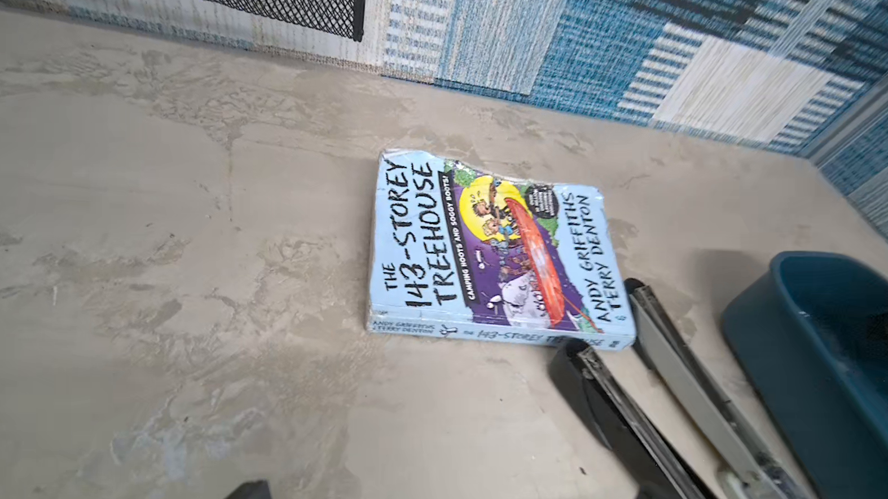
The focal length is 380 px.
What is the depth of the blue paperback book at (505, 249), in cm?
30.5
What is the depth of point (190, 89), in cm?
32.6
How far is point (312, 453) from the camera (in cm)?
20.1
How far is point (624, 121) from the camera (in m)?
0.570
